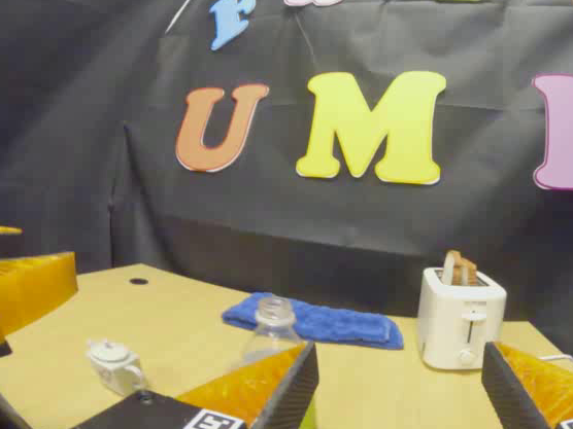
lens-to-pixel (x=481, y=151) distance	61 cm
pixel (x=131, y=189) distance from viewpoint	121 cm
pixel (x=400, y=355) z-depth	53 cm
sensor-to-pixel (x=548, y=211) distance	53 cm
